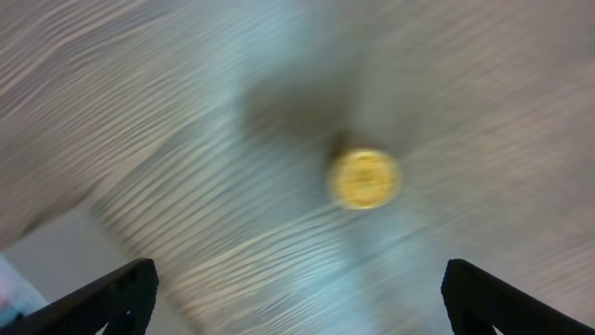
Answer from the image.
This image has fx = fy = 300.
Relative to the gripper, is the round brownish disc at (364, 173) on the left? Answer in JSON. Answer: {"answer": false}
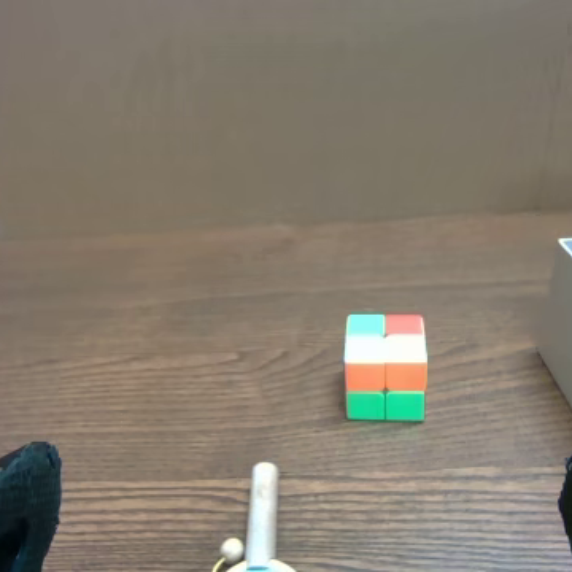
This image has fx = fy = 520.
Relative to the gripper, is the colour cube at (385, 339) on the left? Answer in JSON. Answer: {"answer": false}
